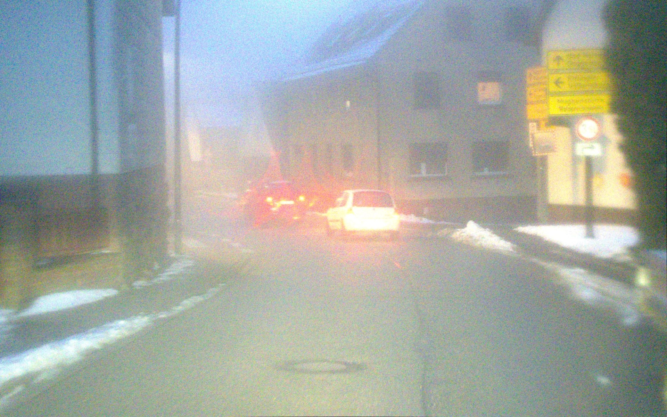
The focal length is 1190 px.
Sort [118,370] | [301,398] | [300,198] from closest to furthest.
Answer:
[301,398] < [118,370] < [300,198]

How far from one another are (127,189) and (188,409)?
7800 mm

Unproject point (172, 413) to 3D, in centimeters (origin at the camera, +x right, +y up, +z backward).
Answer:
(-105, -138, -791)

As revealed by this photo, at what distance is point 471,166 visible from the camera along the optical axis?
50678 millimetres

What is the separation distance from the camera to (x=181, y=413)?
311 inches

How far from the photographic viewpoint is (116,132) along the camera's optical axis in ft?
50.7

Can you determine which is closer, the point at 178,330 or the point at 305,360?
the point at 305,360

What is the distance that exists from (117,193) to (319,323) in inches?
152

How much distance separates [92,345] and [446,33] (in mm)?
40924

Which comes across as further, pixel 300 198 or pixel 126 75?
pixel 300 198

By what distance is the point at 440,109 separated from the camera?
50092 millimetres

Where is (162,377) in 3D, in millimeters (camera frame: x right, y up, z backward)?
(-1323, -1345, -9310)

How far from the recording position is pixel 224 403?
27.1ft

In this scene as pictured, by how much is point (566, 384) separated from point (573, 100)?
19.6 meters

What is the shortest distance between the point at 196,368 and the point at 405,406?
221 centimetres

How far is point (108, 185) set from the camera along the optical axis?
1543cm

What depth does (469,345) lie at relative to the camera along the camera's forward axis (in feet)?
38.0

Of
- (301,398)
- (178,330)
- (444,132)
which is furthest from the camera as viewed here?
(444,132)

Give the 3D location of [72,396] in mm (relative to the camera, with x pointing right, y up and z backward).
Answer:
(-1812, -1339, -8345)

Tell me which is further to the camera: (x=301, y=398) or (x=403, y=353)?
(x=403, y=353)

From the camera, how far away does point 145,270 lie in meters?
17.4

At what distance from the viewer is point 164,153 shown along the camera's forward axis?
2142 centimetres

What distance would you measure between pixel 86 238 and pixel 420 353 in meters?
5.96
